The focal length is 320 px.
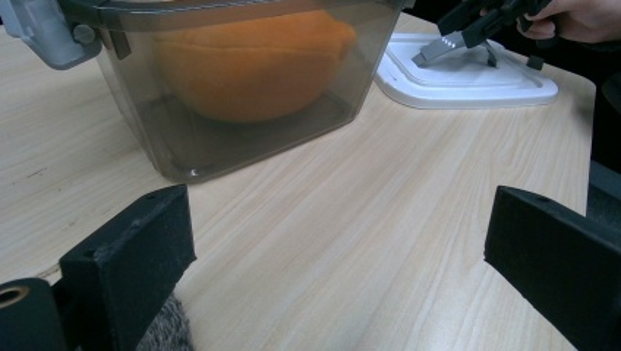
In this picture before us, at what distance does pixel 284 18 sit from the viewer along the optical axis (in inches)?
6.99

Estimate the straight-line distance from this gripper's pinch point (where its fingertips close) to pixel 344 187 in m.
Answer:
0.14

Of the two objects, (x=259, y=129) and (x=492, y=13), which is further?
(x=492, y=13)

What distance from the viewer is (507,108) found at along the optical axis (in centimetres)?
36.7

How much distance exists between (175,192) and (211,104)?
0.12m

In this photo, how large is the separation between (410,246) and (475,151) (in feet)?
0.46

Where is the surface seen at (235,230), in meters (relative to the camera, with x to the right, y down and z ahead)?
(-0.050, 0.036, 0.212)

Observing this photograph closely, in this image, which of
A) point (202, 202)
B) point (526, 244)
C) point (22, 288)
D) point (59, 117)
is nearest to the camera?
point (22, 288)

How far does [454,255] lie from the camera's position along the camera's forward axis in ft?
0.72

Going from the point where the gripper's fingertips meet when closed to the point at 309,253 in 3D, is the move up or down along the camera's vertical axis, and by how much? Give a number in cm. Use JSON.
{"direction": "down", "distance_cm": 4.3}

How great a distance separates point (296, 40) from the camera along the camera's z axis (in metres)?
0.20

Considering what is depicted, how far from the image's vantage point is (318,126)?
276 mm

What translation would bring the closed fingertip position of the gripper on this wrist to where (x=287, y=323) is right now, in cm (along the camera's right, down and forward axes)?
(-2.2, 7.4, 6.1)

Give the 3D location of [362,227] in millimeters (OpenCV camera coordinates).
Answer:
(37, 37, 226)

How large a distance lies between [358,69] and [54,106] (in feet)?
0.87

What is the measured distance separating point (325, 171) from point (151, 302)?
19.7 cm

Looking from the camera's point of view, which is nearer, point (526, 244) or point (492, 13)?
point (526, 244)

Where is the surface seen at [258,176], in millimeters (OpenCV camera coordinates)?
(-41, 0, 248)

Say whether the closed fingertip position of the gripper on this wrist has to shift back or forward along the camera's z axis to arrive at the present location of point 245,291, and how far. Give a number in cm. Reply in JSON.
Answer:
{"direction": "forward", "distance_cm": 7.1}

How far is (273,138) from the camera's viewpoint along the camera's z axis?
249mm

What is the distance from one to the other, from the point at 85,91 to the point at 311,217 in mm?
247

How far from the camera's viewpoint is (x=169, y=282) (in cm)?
8.1

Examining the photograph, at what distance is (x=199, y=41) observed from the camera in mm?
159

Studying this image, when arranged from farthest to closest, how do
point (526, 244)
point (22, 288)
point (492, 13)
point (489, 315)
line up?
point (492, 13) → point (489, 315) → point (526, 244) → point (22, 288)

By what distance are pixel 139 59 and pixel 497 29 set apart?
14.50 inches

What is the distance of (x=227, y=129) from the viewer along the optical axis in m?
0.21
